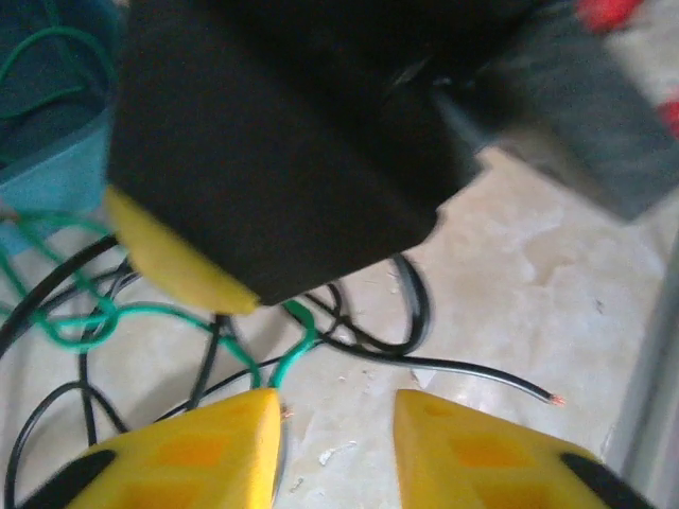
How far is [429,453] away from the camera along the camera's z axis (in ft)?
0.210

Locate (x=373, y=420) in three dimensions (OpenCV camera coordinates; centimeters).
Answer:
(2.0, 7.7, 19.8)

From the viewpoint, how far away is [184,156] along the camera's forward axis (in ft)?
0.212

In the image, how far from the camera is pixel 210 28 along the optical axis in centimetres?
5.6

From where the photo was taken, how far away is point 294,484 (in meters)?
0.181

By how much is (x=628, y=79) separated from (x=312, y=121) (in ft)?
0.123

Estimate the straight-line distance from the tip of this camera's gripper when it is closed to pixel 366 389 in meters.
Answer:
0.113

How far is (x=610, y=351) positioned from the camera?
9.22 inches

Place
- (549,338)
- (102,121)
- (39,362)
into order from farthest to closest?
(549,338), (39,362), (102,121)

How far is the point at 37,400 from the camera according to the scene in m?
0.175

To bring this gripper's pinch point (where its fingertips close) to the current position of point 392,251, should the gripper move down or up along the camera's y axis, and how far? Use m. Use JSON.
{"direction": "up", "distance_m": 0.035}

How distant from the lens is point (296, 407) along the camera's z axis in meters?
0.193

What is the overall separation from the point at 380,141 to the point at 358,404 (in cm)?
16.1

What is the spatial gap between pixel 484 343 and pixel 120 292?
18.6 cm

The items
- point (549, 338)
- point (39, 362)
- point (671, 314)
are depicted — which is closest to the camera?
point (39, 362)

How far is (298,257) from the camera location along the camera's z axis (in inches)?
2.77

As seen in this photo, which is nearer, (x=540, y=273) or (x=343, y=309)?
(x=343, y=309)

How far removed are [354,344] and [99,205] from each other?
143mm

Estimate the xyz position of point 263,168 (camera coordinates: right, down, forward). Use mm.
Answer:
(-10, -14, 64)

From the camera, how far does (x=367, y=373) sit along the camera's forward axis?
0.673 feet

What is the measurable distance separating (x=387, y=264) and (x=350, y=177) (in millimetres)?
169

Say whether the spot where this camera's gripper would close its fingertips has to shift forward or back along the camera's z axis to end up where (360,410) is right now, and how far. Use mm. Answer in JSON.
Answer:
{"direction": "forward", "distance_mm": 104}

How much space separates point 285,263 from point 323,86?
0.029m

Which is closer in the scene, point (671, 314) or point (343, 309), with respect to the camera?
point (343, 309)

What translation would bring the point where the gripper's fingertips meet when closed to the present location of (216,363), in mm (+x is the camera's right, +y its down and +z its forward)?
(-55, 15, 100)

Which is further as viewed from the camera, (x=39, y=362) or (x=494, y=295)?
(x=494, y=295)

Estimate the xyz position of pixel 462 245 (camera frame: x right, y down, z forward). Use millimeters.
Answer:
(75, -7, 242)
